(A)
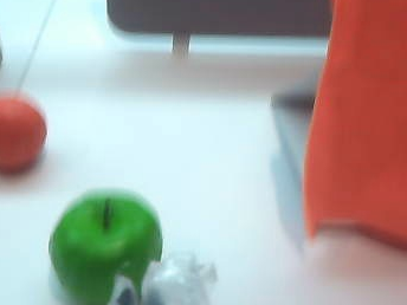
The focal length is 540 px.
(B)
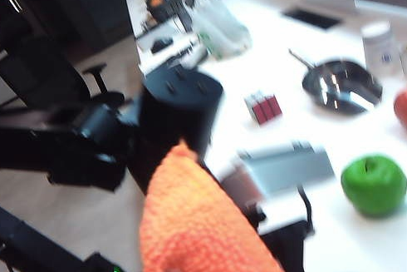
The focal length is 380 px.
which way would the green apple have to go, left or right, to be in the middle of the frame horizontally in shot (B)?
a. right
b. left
b
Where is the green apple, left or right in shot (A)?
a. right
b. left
b
